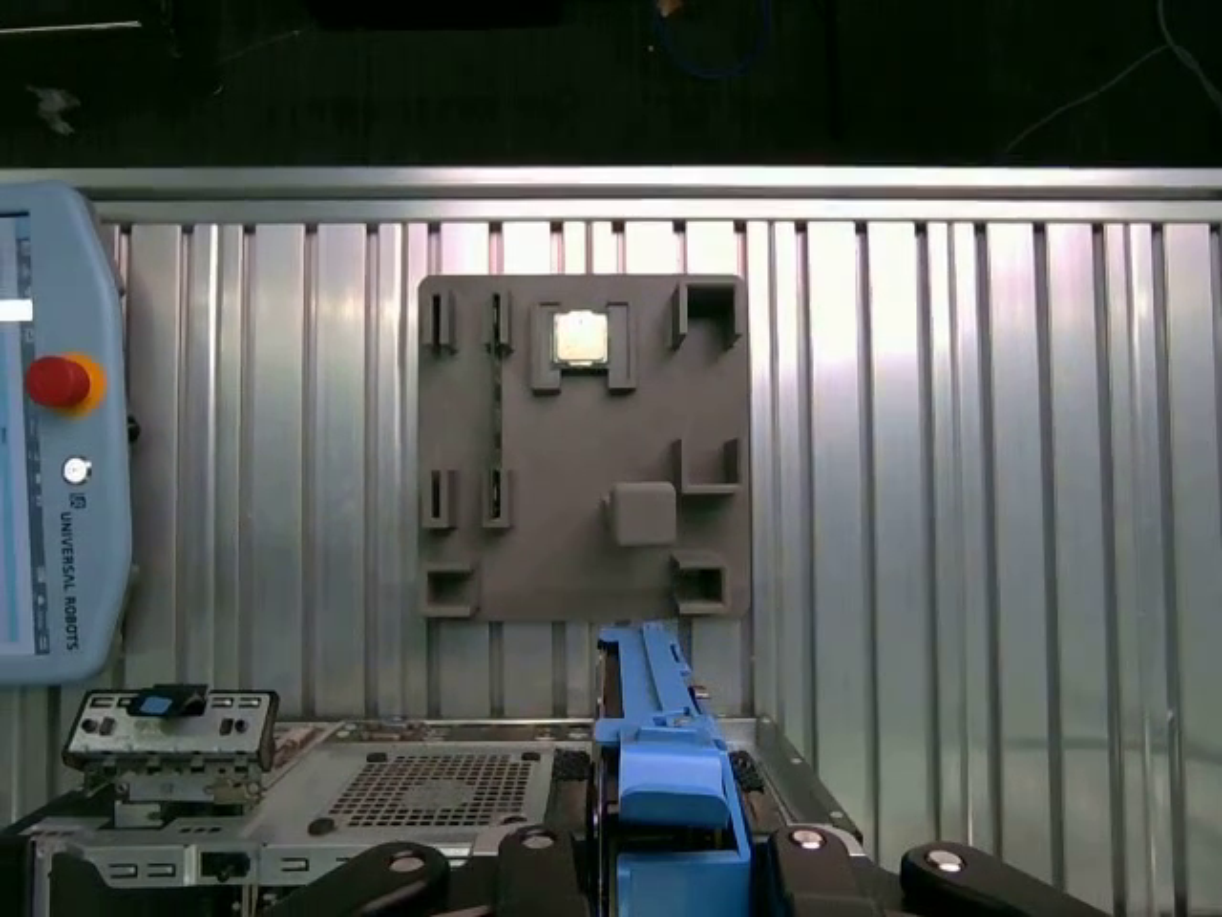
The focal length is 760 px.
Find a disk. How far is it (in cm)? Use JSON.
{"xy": [659, 767], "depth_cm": 12.4}
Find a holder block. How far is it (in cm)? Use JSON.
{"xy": [583, 449], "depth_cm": 47.0}
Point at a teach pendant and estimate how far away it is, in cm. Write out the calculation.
Location: (58, 423)
Edge pixels: (65, 186), (65, 682)
Size in the image = 682 - 186 = 496 px
Physical size ~ 29.0 cm
Distance from the camera = focal length * physical size / size in the image = 760 * 29.0 / 496 = 44.4 cm
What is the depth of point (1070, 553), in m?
0.49
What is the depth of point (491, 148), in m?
1.30
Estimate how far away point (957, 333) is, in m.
0.49
